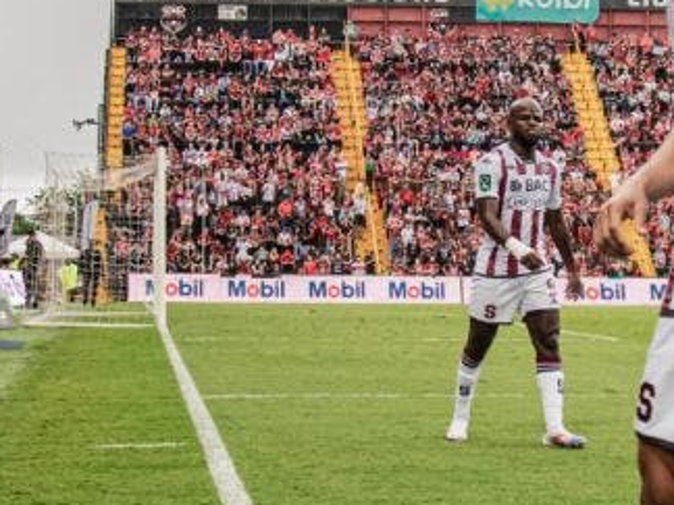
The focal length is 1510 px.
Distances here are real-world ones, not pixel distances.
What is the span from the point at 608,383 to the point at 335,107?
39469 millimetres

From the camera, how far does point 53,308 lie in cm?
3450

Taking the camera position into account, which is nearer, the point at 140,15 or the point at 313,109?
the point at 313,109

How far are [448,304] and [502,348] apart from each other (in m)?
17.1

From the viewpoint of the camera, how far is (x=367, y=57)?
2316 inches

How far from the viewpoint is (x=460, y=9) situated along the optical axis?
72.5m

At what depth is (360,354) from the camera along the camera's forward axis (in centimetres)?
1915

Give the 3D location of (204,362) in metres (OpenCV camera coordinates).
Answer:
(-1.50, 1.27, 17.56)

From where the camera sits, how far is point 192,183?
44.5m

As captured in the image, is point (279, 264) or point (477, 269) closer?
point (477, 269)

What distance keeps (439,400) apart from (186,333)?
1105 cm

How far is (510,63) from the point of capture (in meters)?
57.3

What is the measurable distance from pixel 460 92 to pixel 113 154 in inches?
494

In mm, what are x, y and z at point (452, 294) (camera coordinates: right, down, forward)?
(3104, 1117, 40324)

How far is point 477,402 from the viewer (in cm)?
1321

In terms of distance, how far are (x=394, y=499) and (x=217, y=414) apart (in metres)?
4.31

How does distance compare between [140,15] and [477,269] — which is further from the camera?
[140,15]

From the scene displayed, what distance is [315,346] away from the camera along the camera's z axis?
2079 centimetres

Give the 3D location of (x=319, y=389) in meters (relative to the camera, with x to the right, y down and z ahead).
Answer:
(-0.16, 1.29, 14.21)

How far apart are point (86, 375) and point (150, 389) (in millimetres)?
1839

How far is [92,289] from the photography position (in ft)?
133

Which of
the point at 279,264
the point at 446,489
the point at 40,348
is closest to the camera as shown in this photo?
the point at 446,489

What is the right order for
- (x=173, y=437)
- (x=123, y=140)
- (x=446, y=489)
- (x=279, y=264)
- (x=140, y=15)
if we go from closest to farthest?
(x=446, y=489) < (x=173, y=437) < (x=279, y=264) < (x=123, y=140) < (x=140, y=15)
